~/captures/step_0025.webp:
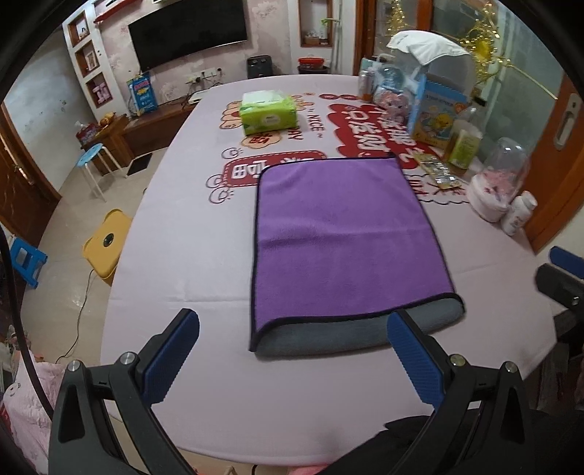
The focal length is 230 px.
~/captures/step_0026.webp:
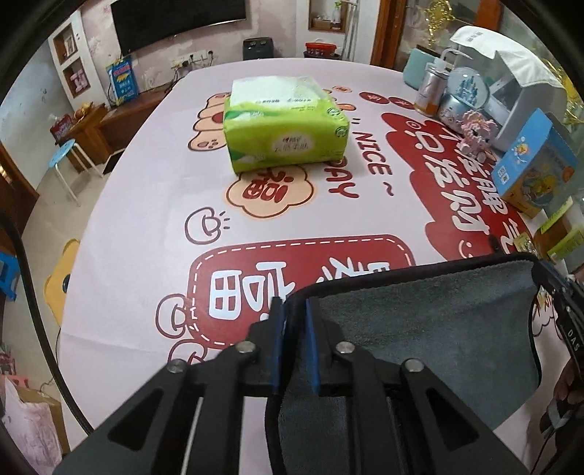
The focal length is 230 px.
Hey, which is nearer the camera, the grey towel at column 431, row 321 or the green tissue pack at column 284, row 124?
The grey towel
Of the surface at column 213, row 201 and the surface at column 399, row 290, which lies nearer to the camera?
The surface at column 399, row 290
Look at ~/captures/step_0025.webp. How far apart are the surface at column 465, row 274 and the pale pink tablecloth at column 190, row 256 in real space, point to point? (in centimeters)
44.3 centimeters
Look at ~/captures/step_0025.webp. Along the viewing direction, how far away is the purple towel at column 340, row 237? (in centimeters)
32.4 centimeters
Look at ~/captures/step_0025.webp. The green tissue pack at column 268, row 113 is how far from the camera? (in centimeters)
45.3 centimeters
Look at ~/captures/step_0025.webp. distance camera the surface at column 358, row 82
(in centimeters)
54.7 centimeters
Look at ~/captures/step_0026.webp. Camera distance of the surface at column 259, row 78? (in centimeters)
22.1 centimeters
